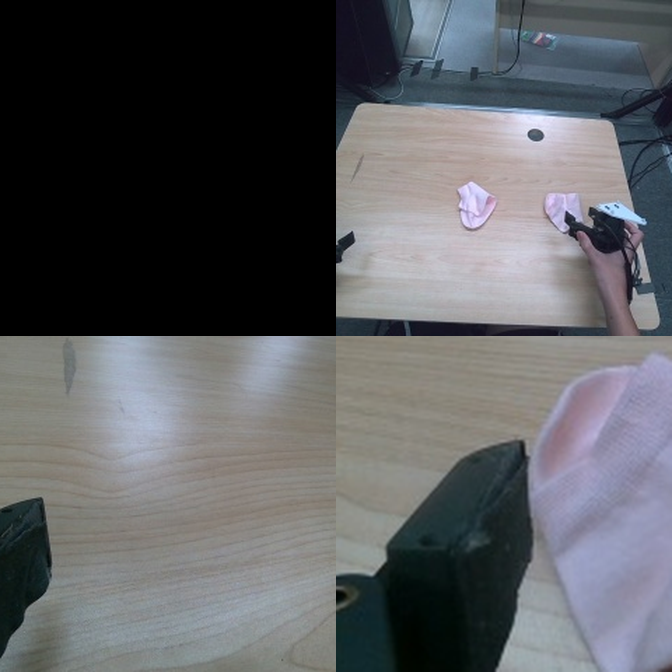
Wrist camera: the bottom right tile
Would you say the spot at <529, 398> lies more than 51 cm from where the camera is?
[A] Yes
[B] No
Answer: [B] No
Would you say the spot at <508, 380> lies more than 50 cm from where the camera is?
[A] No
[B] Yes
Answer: [A] No
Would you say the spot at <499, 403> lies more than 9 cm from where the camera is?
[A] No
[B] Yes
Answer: [B] Yes
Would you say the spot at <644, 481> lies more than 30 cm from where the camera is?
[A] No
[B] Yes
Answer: [A] No
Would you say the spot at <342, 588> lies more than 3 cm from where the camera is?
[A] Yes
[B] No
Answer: [A] Yes
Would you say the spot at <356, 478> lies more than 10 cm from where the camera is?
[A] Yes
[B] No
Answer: [A] Yes
